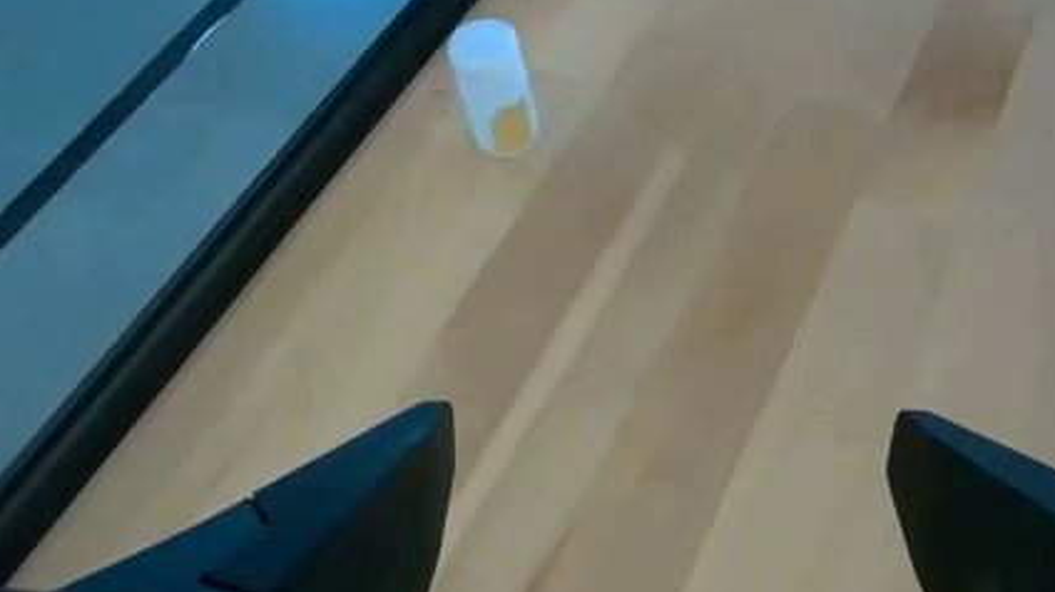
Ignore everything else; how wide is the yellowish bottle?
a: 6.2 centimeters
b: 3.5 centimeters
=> b
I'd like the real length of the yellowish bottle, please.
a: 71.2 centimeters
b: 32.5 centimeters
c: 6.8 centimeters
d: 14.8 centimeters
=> c
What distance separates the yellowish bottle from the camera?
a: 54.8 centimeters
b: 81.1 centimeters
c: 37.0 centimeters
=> c
